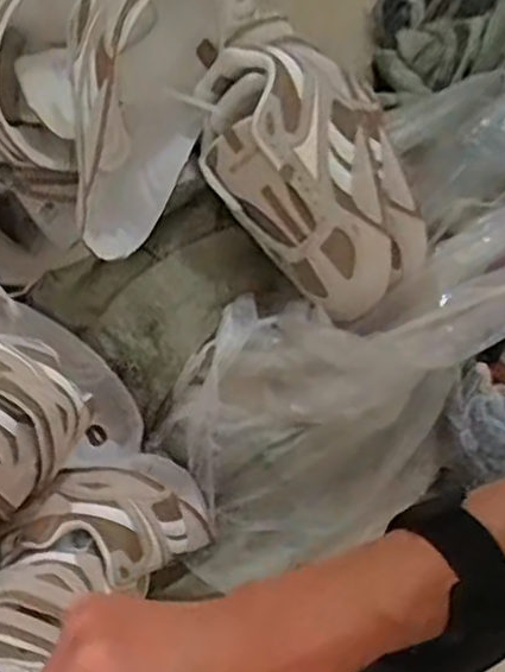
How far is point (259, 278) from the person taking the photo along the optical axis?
837 millimetres

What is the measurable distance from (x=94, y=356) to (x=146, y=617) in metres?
0.544

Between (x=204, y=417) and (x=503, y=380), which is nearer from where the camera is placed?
(x=204, y=417)

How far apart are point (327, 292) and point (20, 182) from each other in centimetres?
32.6

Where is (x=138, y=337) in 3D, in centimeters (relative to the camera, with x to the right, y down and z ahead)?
(-11.9, 0.4, 77.6)

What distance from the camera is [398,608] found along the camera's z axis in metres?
0.275

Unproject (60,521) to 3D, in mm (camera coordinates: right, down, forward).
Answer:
(-171, 164, 631)

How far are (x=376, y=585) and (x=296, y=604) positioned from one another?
32 mm

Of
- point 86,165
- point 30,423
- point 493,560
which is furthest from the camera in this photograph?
point 86,165

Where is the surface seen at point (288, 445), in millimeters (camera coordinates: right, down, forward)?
(36, 115, 767)

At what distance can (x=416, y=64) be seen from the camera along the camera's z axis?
3.823 ft

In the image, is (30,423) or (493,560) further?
(30,423)

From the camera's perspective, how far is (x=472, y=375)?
81.8 centimetres

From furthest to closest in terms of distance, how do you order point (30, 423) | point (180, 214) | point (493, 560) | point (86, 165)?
point (180, 214), point (86, 165), point (30, 423), point (493, 560)

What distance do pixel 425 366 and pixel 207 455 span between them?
0.762ft

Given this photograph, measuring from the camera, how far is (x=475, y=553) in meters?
0.294

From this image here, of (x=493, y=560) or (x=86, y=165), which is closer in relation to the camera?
(x=493, y=560)

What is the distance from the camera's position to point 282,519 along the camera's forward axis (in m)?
0.767

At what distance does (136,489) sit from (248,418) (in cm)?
15.0

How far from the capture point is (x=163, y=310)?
0.777 m

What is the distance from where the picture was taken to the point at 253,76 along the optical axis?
2.420 ft

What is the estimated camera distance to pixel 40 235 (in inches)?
34.23

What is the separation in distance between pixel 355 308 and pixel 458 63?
52.1 cm
